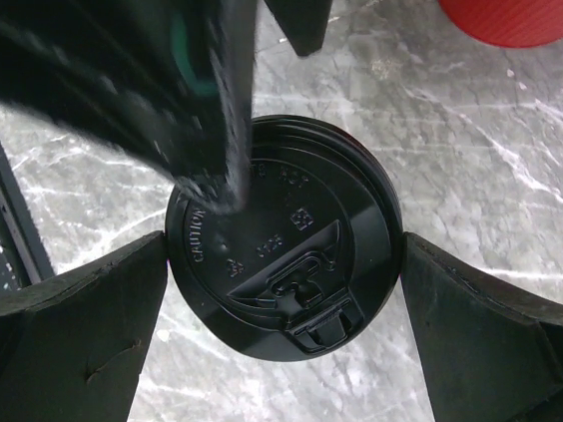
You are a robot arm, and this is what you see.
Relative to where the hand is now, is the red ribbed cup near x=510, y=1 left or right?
Right

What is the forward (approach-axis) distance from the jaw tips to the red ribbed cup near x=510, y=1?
102 millimeters

